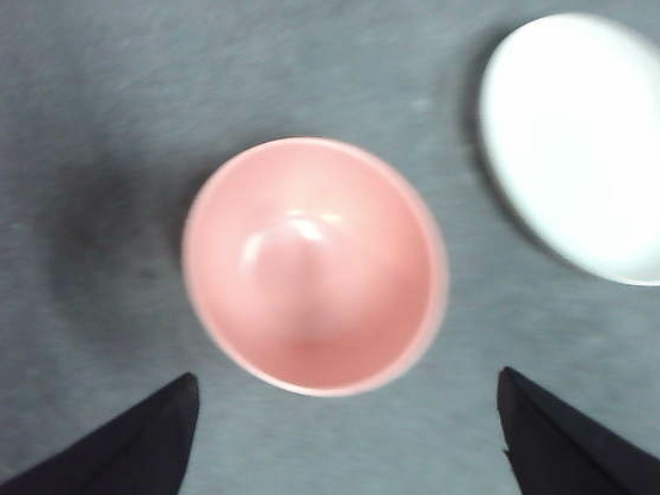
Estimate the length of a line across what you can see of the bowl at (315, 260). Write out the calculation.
True size: about 12.2 cm
Opposite edges: (315, 137), (315, 395)
Apparent size = 395 - 137 = 258 px
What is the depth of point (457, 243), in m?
0.339
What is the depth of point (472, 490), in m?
0.297
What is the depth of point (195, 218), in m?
0.232
